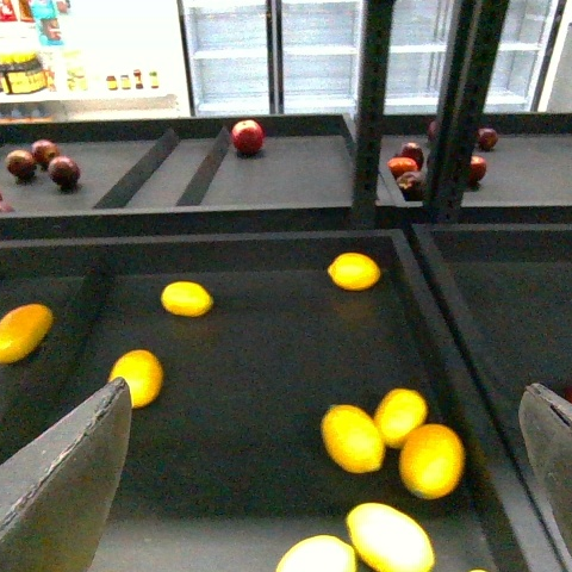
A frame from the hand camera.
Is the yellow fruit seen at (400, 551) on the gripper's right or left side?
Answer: Right.
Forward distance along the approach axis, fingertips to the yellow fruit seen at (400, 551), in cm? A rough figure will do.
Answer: 18 centimeters.
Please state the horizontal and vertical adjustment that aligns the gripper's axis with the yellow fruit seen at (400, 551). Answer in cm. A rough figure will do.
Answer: Right by 10 centimeters, then down by 35 centimeters.
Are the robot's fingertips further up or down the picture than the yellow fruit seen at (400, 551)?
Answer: Up.
